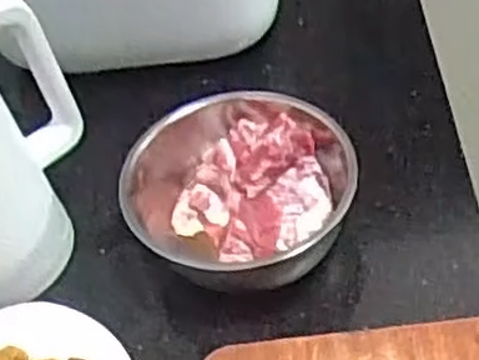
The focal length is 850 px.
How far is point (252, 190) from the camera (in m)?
0.70
